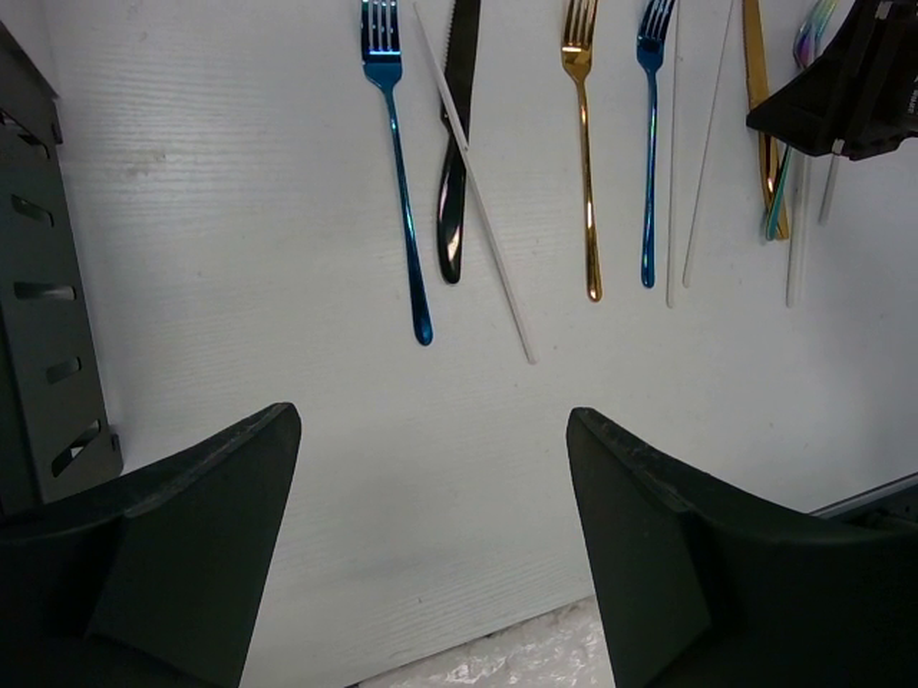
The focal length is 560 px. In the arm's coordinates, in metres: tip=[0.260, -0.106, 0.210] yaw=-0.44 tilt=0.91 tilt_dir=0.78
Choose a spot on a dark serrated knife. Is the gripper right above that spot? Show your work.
Dark serrated knife: pixel (453, 218)
Spot straight below the gripper: (308, 366)
Error right in the image ~ 0.088 m
Error up in the image ~ 0.091 m
Image right, in the arm's axes = (cos(yaw), sin(yaw)) = (cos(-0.44), sin(-0.44)) = (0.905, -0.426)
Image up, in the arm's axes = (-sin(yaw), cos(yaw)) = (0.426, 0.905)
Move = error right * image right + error up * image up = 0.088 * (0.905, -0.426) + 0.091 * (0.426, 0.905) = (0.118, 0.045) m
New position = tip + move = (0.260, -0.106) + (0.118, 0.045) = (0.378, -0.061) m
Length of the move = sqrt(0.118**2 + 0.045**2) = 0.126 m
Lined up (within 0.02 m)? 0.126 >= 0.02, so no
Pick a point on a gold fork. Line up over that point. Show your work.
Gold fork: pixel (575, 56)
Spot straight below the gripper: (308, 366)
Error right in the image ~ 0.174 m
Error up in the image ~ 0.207 m
Image right, in the arm's axes = (cos(yaw), sin(yaw)) = (cos(-0.44), sin(-0.44)) = (0.905, -0.426)
Image up, in the arm's axes = (-sin(yaw), cos(yaw)) = (0.426, 0.905)
Move = error right * image right + error up * image up = 0.174 * (0.905, -0.426) + 0.207 * (0.426, 0.905) = (0.246, 0.113) m
New position = tip + move = (0.260, -0.106) + (0.246, 0.113) = (0.506, 0.007) m
Length of the move = sqrt(0.246**2 + 0.113**2) = 0.271 m
Lined up before the move (within 0.02 m)? 0.271 >= 0.02, so no
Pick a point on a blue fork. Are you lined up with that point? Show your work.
Blue fork: pixel (380, 43)
Spot straight below the gripper: (308, 366)
Error right in the image ~ 0.038 m
Error up in the image ~ 0.188 m
Image right, in the arm's axes = (cos(yaw), sin(yaw)) = (cos(-0.44), sin(-0.44)) = (0.905, -0.426)
Image up, in the arm's axes = (-sin(yaw), cos(yaw)) = (0.426, 0.905)
Move = error right * image right + error up * image up = 0.038 * (0.905, -0.426) + 0.188 * (0.426, 0.905) = (0.114, 0.154) m
New position = tip + move = (0.260, -0.106) + (0.114, 0.154) = (0.374, 0.048) m
Length of the move = sqrt(0.114**2 + 0.154**2) = 0.192 m
Lined up (within 0.02 m)? 0.192 >= 0.02, so no
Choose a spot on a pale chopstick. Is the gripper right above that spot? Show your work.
Pale chopstick: pixel (432, 56)
Spot straight below the gripper: (308, 366)
Error right in the image ~ 0.071 m
Error up in the image ~ 0.187 m
Image right, in the arm's axes = (cos(yaw), sin(yaw)) = (cos(-0.44), sin(-0.44)) = (0.905, -0.426)
Image up, in the arm's axes = (-sin(yaw), cos(yaw)) = (0.426, 0.905)
Move = error right * image right + error up * image up = 0.071 * (0.905, -0.426) + 0.187 * (0.426, 0.905) = (0.144, 0.139) m
New position = tip + move = (0.260, -0.106) + (0.144, 0.139) = (0.404, 0.033) m
Length of the move = sqrt(0.144**2 + 0.139**2) = 0.200 m
Lined up (within 0.02 m)? 0.200 >= 0.02, so no
